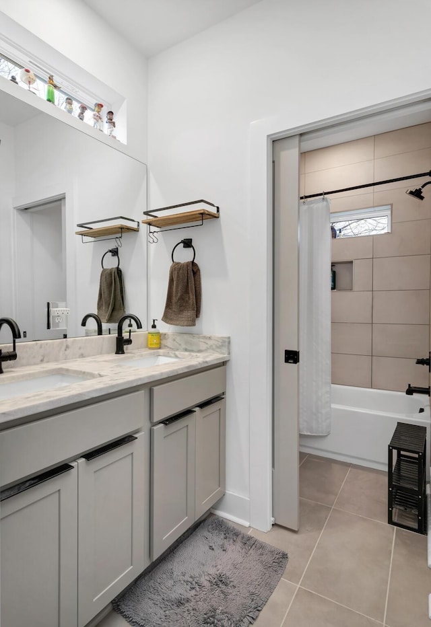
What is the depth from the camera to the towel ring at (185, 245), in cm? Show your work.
Edges: (191, 238), (191, 261)
True size across the line of sight ~ 13.5 cm
Apparent size = 261 - 238 = 23 px
Focal length ~ 340 px
Distance = focal length * true size / apparent size = 340 * 13.5 / 23 = 199.6 cm
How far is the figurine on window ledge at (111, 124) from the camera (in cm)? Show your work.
Edges: (110, 110), (112, 137)
True size across the line of sight ~ 16.2 cm
Apparent size = sqrt((112 - 110)**2 + (137 - 110)**2) = 27 px
Distance = focal length * true size / apparent size = 340 * 16.2 / 27 = 204.0 cm
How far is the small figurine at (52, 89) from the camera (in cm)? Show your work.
Edges: (52, 76), (50, 102)
True size across the line of sight ~ 13.5 cm
Apparent size = sqrt((52 - 50)**2 + (102 - 76)**2) = 26 px
Distance = focal length * true size / apparent size = 340 * 13.5 / 26 = 176.5 cm
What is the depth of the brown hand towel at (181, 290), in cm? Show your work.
Edges: (189, 260), (179, 326)
True size across the line of sight ~ 39.0 cm
Apparent size = sqrt((189 - 179)**2 + (326 - 260)**2) = 67 px
Distance = focal length * true size / apparent size = 340 * 39.0 / 67 = 197.9 cm
